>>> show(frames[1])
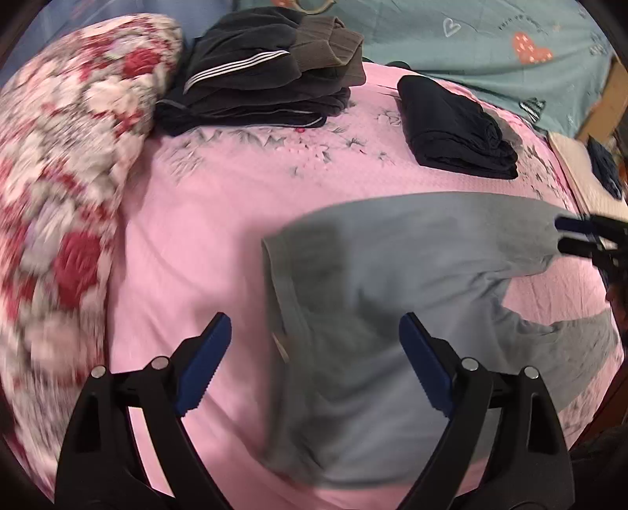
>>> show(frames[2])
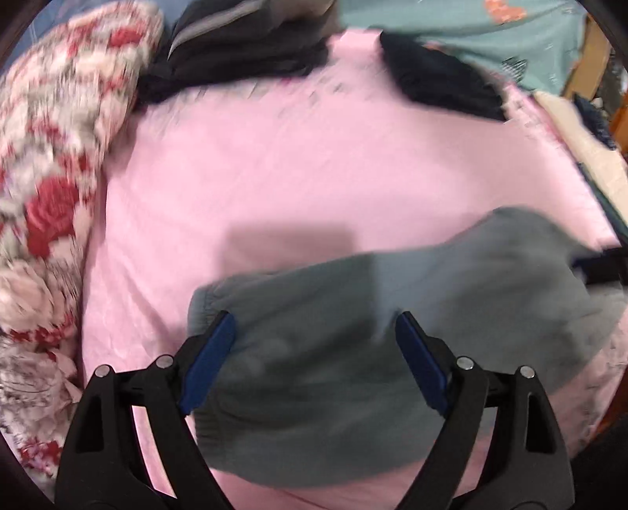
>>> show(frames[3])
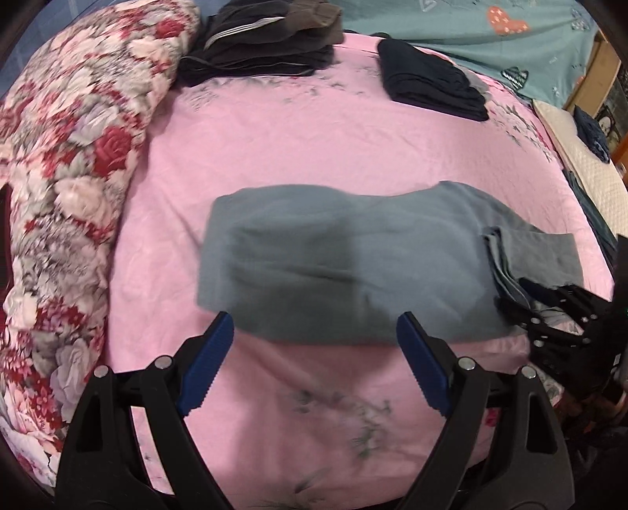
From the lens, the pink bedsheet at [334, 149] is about 27.5 cm away.
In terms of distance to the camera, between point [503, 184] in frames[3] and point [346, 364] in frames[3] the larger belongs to point [503, 184] in frames[3].
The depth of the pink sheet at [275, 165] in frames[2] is 20.8 cm.
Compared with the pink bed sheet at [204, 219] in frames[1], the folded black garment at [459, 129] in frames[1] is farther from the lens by 3.8 cm.
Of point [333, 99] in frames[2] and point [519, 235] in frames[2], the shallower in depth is point [519, 235] in frames[2].
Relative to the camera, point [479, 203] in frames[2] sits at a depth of 20.2 cm.
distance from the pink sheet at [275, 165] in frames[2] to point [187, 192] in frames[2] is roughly 8.5 cm
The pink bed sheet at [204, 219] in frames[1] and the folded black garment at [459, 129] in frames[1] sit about 35.6 cm from each other.
